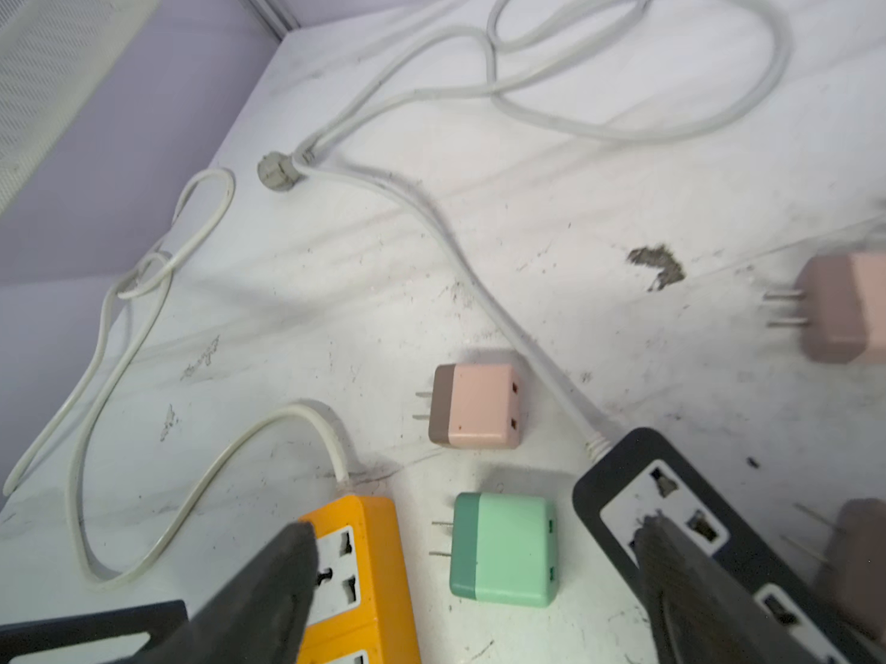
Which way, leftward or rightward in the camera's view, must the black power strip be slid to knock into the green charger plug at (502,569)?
leftward

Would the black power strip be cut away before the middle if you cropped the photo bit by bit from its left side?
no

